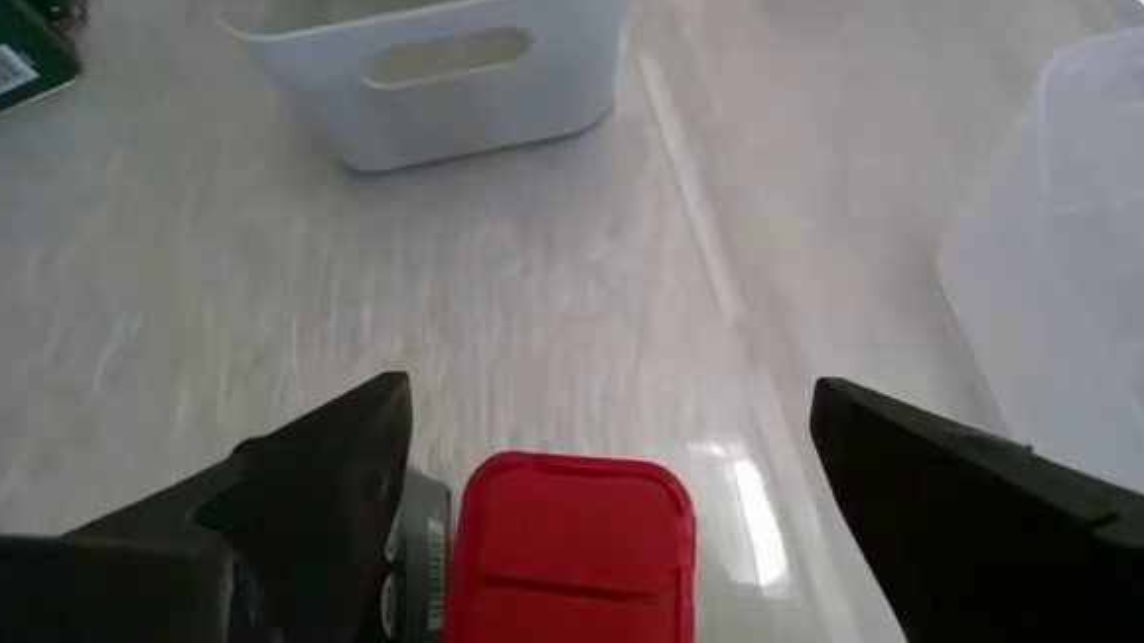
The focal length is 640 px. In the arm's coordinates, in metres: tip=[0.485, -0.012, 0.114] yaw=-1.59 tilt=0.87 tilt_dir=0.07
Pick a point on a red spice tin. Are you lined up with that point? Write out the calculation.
Red spice tin: at (569, 539)
Going straight down, the gripper lands at: (621, 449)
Offset right in the picture ≈ -0.012 m
Offset up in the picture ≈ -0.018 m
Picture right, in the arm's axes = (cos(yaw), sin(yaw)) = (cos(-1.59), sin(-1.59)) = (-0.019, -1.000)
Picture up, in the arm's axes = (-sin(yaw), cos(yaw)) = (1.000, -0.019)
Move = offset right × picture right + offset up × picture up = -0.012 × (-0.019, -1.000) + (-0.018) × (1.000, -0.019) = (-0.018, 0.012) m
New position = tip + move = (0.485, -0.012) + (-0.018, 0.012) = (0.467, 0.000) m
Distance to move = √((-0.018)² + 0.012²) = 0.022 m
Lined up (within 0.02 m)? 0.022 ≥ 0.02, so no
